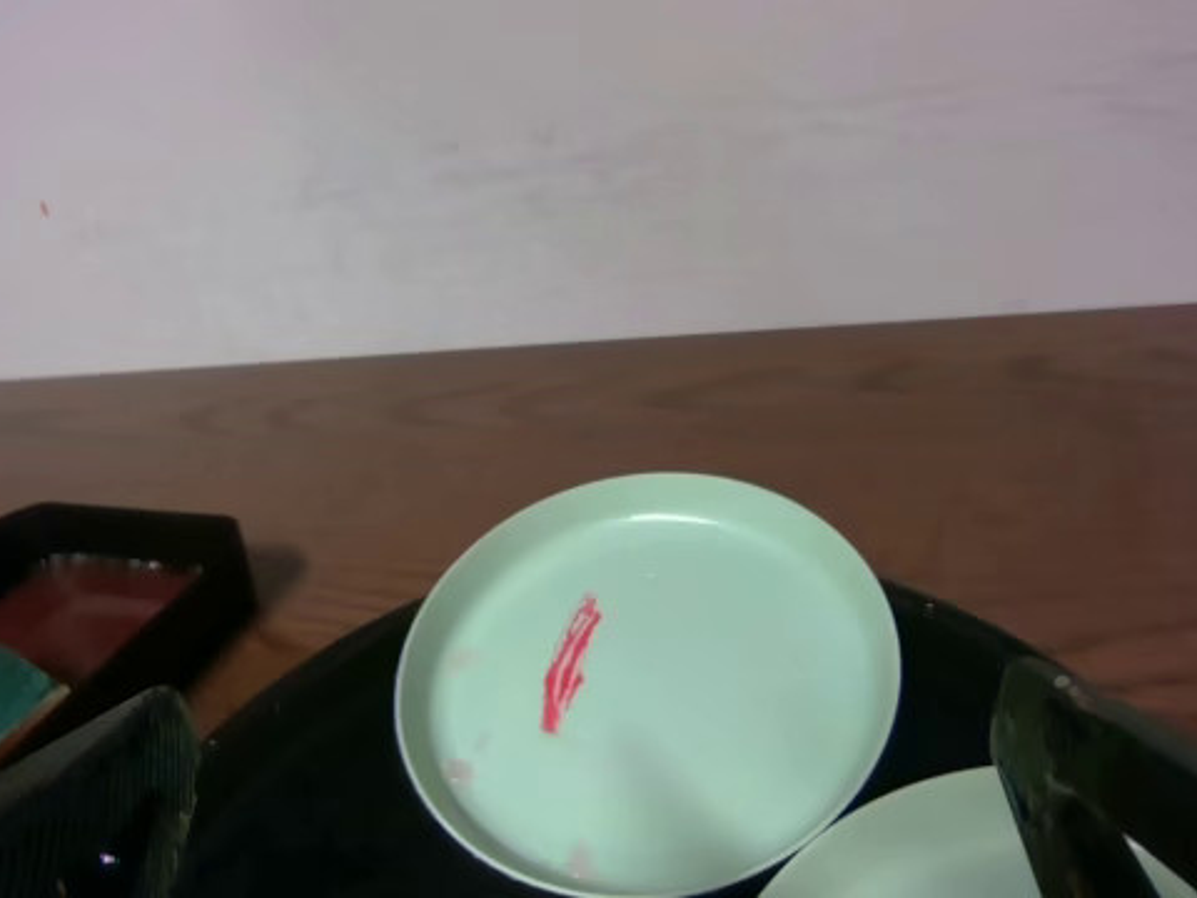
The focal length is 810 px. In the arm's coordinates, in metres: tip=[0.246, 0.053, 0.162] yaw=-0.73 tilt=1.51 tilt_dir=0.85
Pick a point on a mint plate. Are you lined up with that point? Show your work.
Mint plate: pixel (704, 622)
Spot straight below the gripper: below the image
Error right in the image: about 0.026 m
Error up in the image: about 0.183 m
Image right, in the arm's axes = (cos(yaw), sin(yaw)) = (cos(-0.73), sin(-0.73)) = (0.745, -0.667)
Image up, in the arm's axes = (-sin(yaw), cos(yaw)) = (0.667, 0.745)
Move = error right * image right + error up * image up = 0.026 * (0.745, -0.667) + 0.183 * (0.667, 0.745) = (0.141, 0.119) m
Target = tip + move = (0.246, 0.053) + (0.141, 0.119) = (0.387, 0.172) m
Distance to move = sqrt(0.141^2 + 0.119^2) = 0.185 m
Lined up (within 0.02 m)? 0.185 >= 0.02, so no
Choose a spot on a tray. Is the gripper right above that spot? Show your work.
Tray: pixel (320, 774)
Spot straight below the gripper: below the image
Error right in the image: about -0.128 m
Error up in the image: about 0.144 m
Image right, in the arm's axes = (cos(yaw), sin(yaw)) = (cos(-0.73), sin(-0.73)) = (0.745, -0.667)
Image up, in the arm's axes = (-sin(yaw), cos(yaw)) = (0.667, 0.745)
Move = error right * image right + error up * image up = -0.128 * (0.745, -0.667) + 0.144 * (0.667, 0.745) = (0.001, 0.193) m
Target = tip + move = (0.246, 0.053) + (0.001, 0.193) = (0.247, 0.246) m
Distance to move = sqrt(0.001^2 + 0.193^2) = 0.193 m
Lined up (within 0.02 m)? 0.193 >= 0.02, so no
